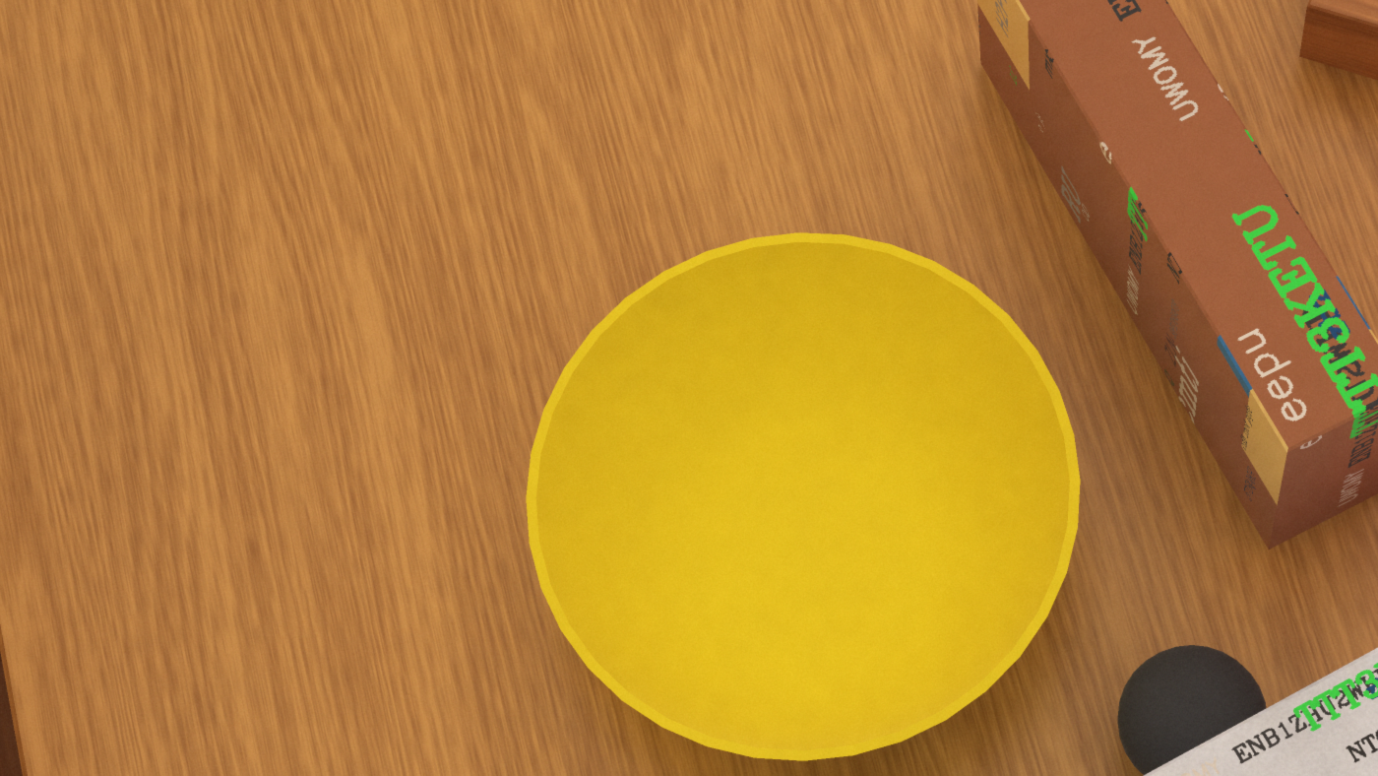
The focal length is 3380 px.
Find the distance between the bowl at (802,496) and the camera.
[1] 88.9 inches
[2] 40.5 inches

2

please estimate depth for point (516,518)
[1] 21.7 inches
[2] 40.9 inches

2

Distance from point (1308,508) to the bowl at (802,496)?
[1] 11.4 inches
[2] 6.0 inches

2

dist point (286,426) to the ball at (1183,703)?
[1] 44.5 inches
[2] 28.5 inches
[3] 11.6 inches
[4] 18.2 inches

3

Find the distance between point (684,416) and the camera.
[1] 22.6 inches
[2] 40.6 inches

2

depth of the ball at (1183,703)
[1] 19.3 inches
[2] 37.6 inches

2

